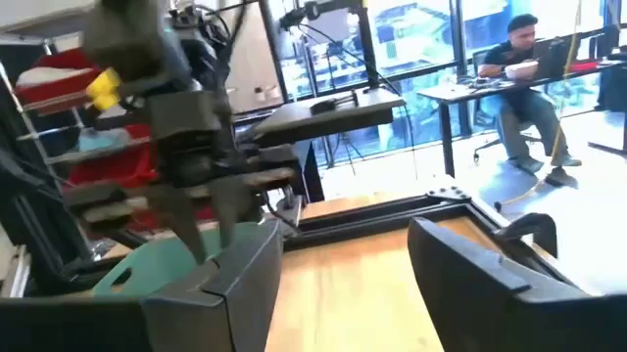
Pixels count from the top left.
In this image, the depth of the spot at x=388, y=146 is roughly eleven feet.
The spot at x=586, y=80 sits eleven feet from the camera.
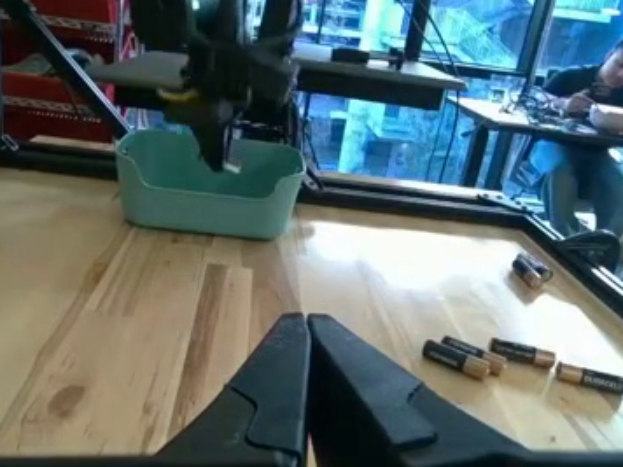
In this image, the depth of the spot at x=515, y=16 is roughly twelve feet.
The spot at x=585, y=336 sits two feet from the camera.
